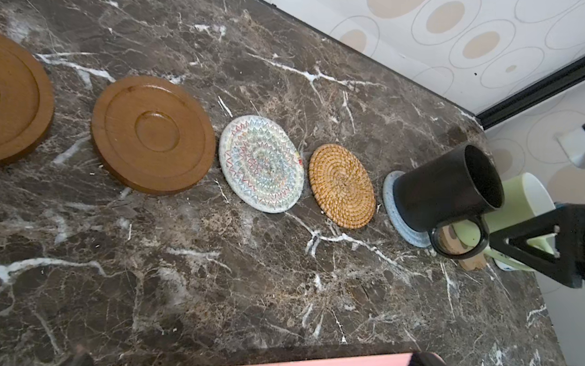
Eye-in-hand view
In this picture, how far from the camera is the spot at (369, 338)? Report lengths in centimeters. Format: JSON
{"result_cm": 34.7}
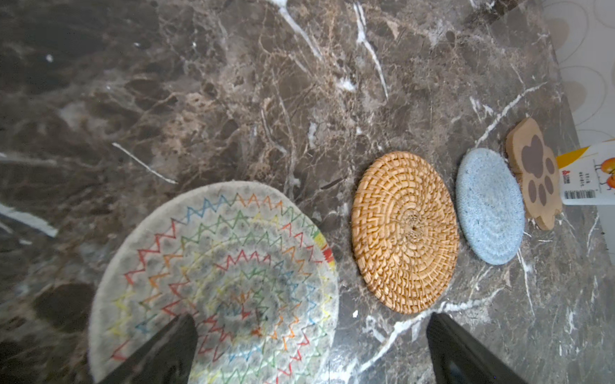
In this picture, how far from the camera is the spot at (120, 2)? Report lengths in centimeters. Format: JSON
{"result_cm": 10.9}
